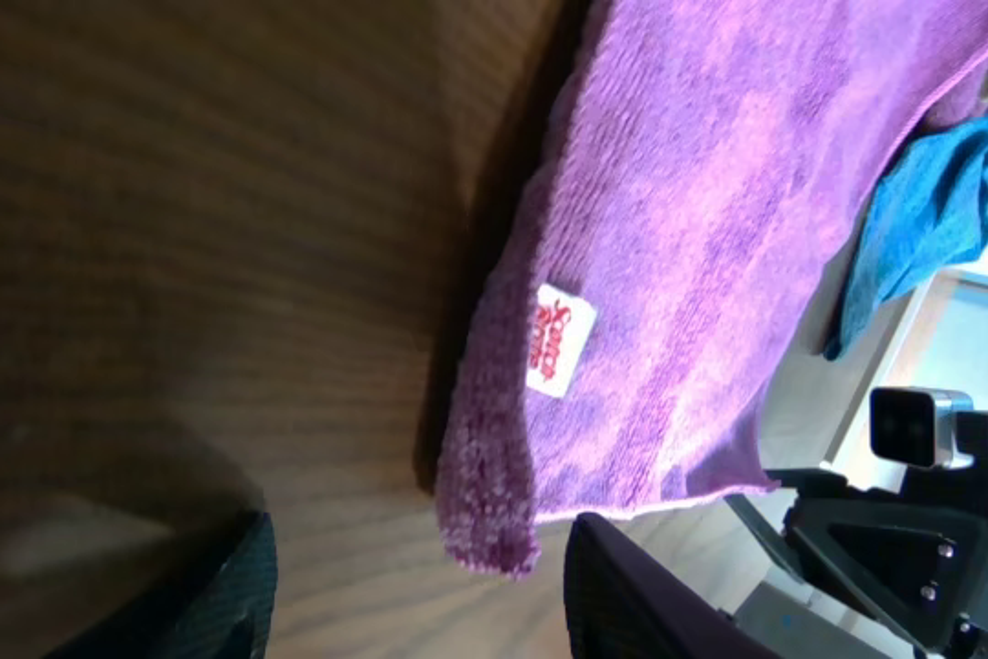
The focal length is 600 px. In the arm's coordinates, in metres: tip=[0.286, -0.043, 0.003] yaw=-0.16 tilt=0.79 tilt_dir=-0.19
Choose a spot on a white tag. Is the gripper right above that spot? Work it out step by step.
White tag: at (562, 323)
Spot straight below the gripper: (333, 480)
Offset right in the picture ~ 0.054 m
Offset up in the picture ~ 0.017 m
Picture right, in the arm's axes = (cos(yaw), sin(yaw)) = (cos(-0.16), sin(-0.16)) = (0.987, -0.159)
Picture up, in the arm's axes = (-sin(yaw), cos(yaw)) = (0.159, 0.987)
Move = offset right * picture right + offset up * picture up = 0.054 * (0.987, -0.159) + 0.017 * (0.159, 0.987) = (0.056, 0.008) m
Goal = tip + move = (0.286, -0.043) + (0.056, 0.008) = (0.342, -0.035) m
Distance to move = sqrt(0.056**2 + 0.008**2) = 0.057 m
Lined up (within 0.02 m)? 0.057 >= 0.02, so no
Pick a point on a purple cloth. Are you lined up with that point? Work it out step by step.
Purple cloth: at (741, 107)
Spot straight below the gripper: (333, 480)
Offset right in the picture ~ 0.137 m
Offset up in the picture ~ 0.055 m
Picture right, in the arm's axes = (cos(yaw), sin(yaw)) = (cos(-0.16), sin(-0.16)) = (0.987, -0.159)
Picture up, in the arm's axes = (-sin(yaw), cos(yaw)) = (0.159, 0.987)
Move = offset right * picture right + offset up * picture up = 0.137 * (0.987, -0.159) + 0.055 * (0.159, 0.987) = (0.144, 0.033) m
Goal = tip + move = (0.286, -0.043) + (0.144, 0.033) = (0.430, -0.010) m
Distance to move = sqrt(0.144**2 + 0.033**2) = 0.148 m
Lined up (within 0.02 m)? 0.148 >= 0.02, so no
